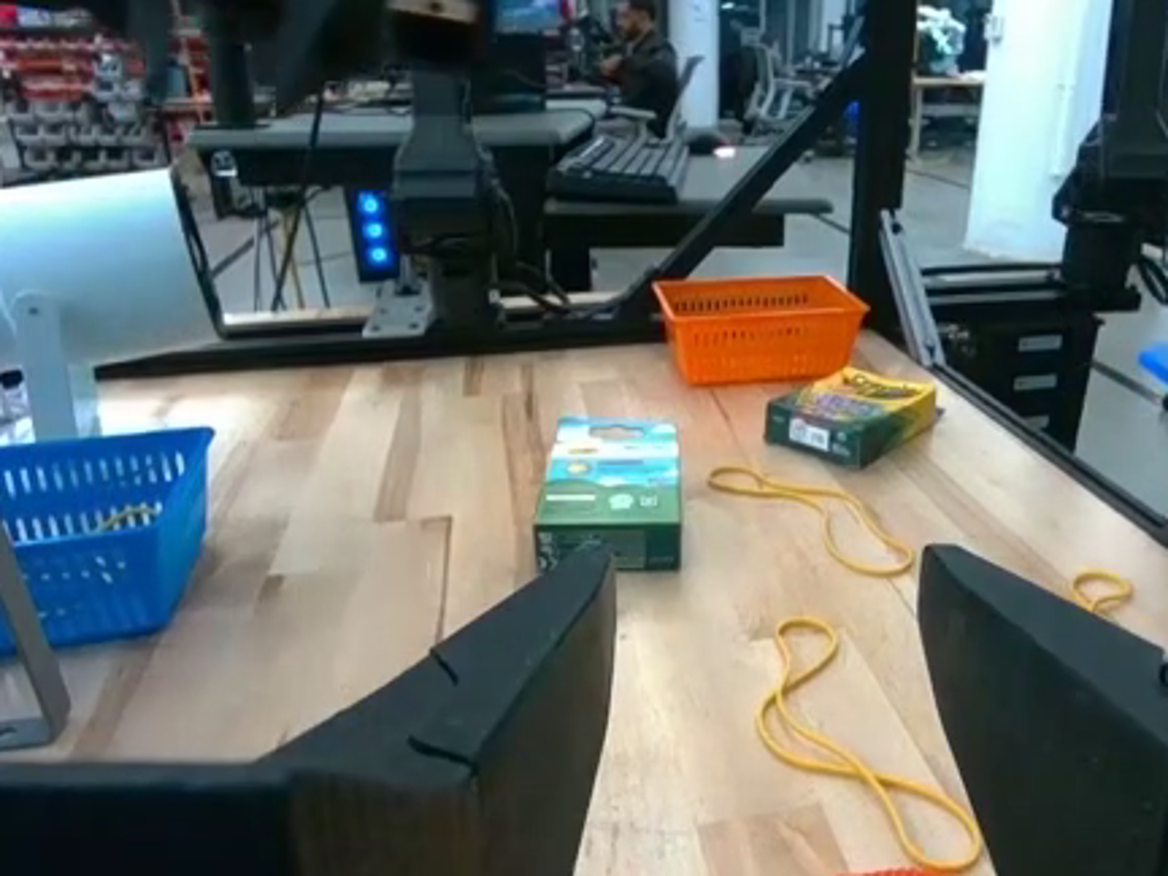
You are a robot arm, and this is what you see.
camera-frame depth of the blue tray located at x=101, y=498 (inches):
17.6
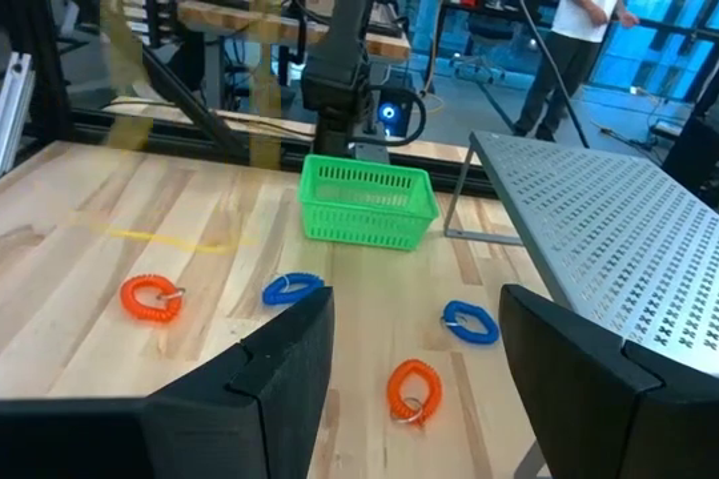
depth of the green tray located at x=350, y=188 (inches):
22.0
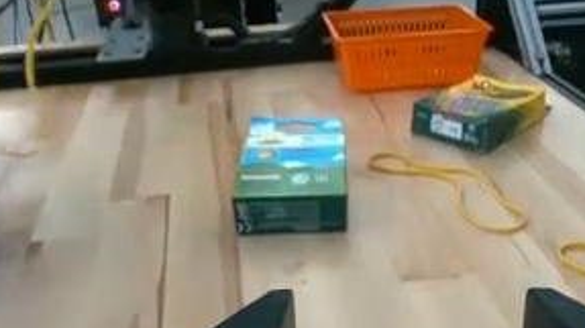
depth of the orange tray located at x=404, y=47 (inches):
25.2
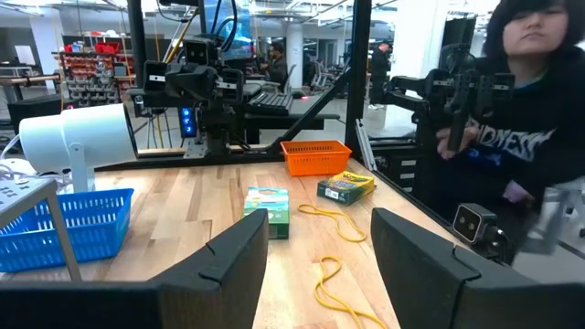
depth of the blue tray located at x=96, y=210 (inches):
17.8
